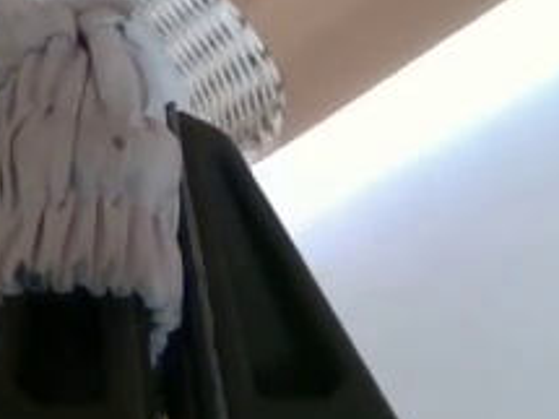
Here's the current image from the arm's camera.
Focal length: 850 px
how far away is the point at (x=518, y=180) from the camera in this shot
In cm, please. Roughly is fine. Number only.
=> 90
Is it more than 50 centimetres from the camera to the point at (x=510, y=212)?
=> yes
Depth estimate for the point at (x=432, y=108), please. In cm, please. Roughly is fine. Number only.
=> 99
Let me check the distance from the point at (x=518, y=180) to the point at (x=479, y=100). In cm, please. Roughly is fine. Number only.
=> 10
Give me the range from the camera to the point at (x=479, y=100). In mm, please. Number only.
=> 949
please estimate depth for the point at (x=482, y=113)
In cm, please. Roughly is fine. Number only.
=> 95
